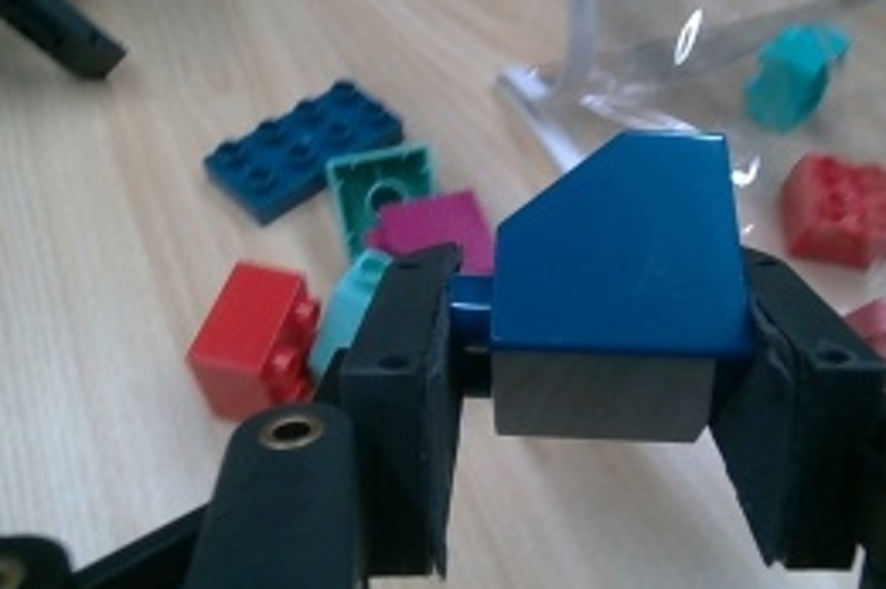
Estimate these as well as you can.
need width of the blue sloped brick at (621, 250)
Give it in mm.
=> 30
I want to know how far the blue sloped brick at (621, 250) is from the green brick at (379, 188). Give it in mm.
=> 156
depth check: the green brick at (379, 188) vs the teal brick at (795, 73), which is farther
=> teal brick
